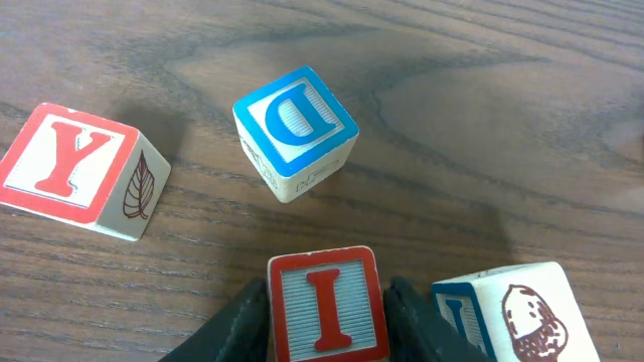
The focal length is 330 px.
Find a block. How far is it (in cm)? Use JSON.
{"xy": [86, 171], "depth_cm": 8.7}
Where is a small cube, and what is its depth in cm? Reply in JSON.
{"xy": [329, 327], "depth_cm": 8.2}
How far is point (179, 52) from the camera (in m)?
0.135
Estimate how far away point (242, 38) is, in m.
0.141
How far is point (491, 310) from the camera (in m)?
0.089
